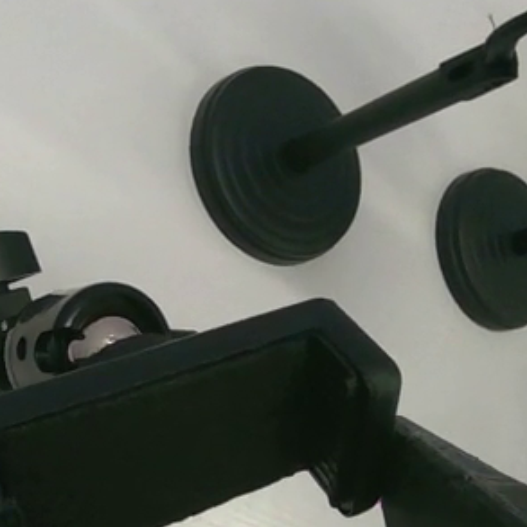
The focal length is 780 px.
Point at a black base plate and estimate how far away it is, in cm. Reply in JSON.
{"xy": [281, 211], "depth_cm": 42.4}
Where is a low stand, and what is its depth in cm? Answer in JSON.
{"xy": [497, 234], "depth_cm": 51.6}
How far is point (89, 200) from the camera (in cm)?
38.0
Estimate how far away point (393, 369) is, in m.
0.130
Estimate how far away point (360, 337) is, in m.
0.134
